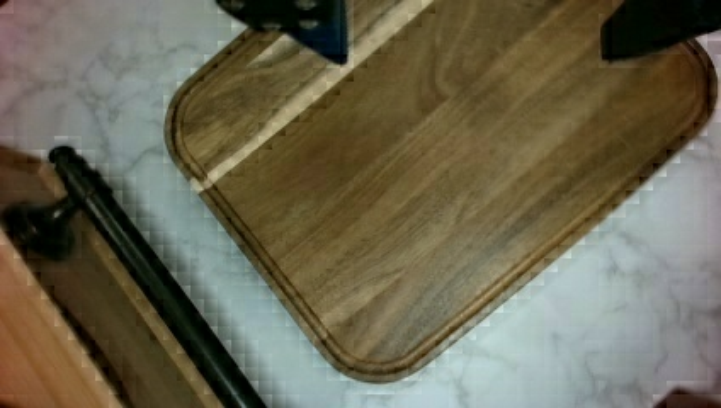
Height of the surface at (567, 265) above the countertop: 0 in
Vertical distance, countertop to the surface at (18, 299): 5 in
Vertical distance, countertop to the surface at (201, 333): 4 in
